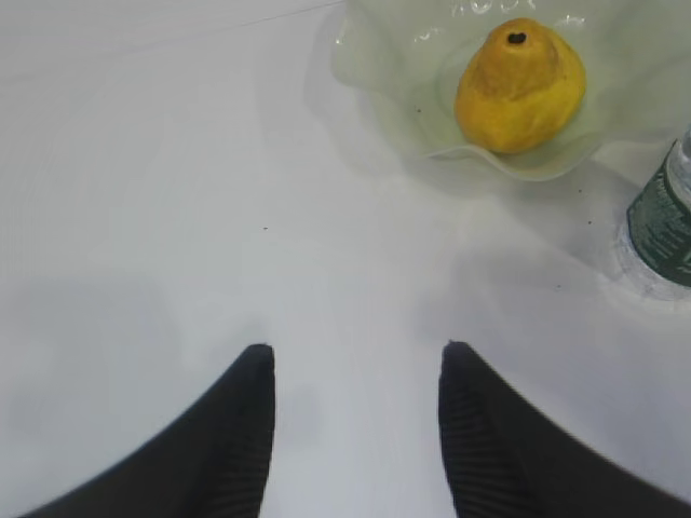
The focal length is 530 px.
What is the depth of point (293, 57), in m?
0.41
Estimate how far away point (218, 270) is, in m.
0.34
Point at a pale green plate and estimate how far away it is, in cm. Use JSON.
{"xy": [404, 51], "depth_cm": 37.6}
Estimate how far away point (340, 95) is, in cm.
38.5
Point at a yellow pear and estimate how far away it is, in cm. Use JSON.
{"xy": [522, 89], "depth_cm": 28.5}
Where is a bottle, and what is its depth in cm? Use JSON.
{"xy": [653, 240], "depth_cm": 25.3}
